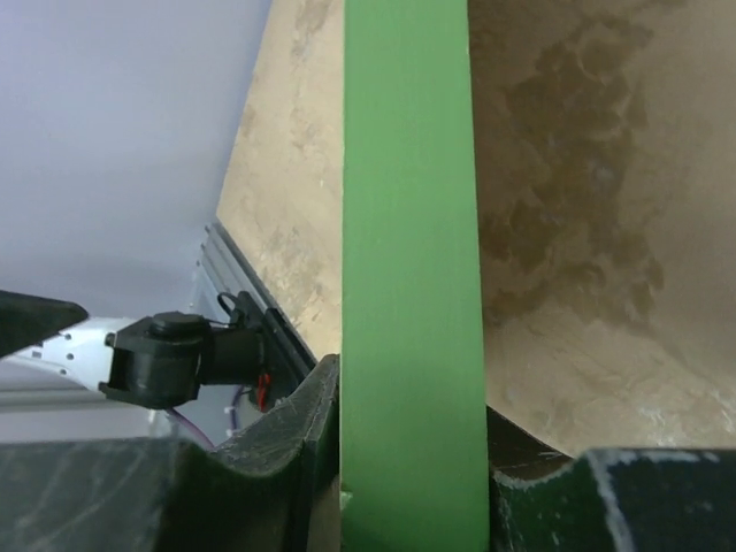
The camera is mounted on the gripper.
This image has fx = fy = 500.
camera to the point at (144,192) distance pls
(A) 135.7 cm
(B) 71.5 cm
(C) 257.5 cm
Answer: B
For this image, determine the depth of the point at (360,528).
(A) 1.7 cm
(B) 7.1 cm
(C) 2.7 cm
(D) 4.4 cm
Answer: B
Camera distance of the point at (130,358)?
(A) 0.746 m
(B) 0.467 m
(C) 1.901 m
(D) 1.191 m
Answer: B
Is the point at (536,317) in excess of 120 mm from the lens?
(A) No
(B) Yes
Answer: B
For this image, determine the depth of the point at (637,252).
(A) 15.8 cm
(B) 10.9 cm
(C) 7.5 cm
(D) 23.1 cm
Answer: D
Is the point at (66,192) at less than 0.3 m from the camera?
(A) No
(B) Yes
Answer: A
